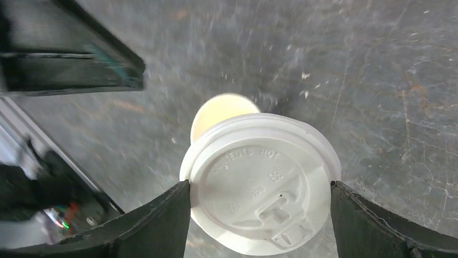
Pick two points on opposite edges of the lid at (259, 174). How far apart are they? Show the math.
True span ~ 8.2 cm
Opposite edges: (234, 250), (279, 116)
Apparent span = sqrt((279 - 234)**2 + (250 - 116)**2) = 141 px
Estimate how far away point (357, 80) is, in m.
0.35
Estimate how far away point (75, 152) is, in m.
0.53
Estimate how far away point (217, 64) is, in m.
0.42
